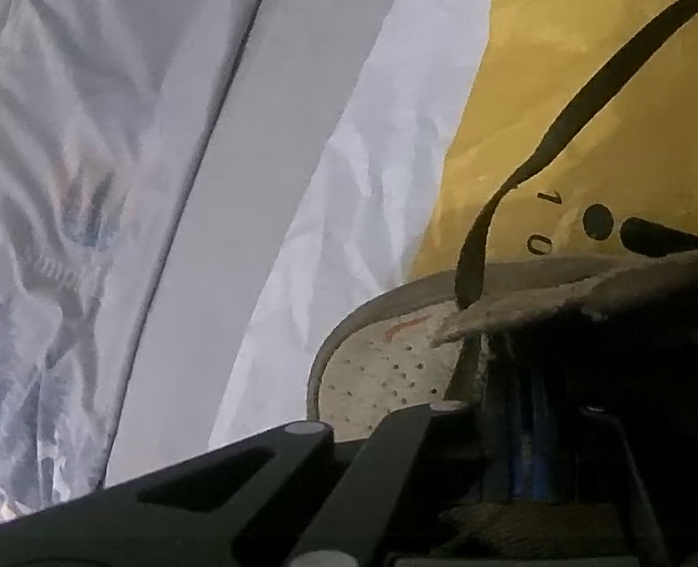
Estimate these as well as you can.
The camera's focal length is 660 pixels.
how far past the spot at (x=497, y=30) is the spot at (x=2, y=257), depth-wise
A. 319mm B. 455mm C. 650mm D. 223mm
B

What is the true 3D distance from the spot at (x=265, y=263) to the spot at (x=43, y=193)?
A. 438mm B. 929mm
A

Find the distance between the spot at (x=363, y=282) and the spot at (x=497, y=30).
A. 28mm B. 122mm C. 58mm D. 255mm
B

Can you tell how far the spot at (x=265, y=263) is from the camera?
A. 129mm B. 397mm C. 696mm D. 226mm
B

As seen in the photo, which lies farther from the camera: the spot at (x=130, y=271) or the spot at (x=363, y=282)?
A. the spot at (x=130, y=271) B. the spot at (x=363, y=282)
A

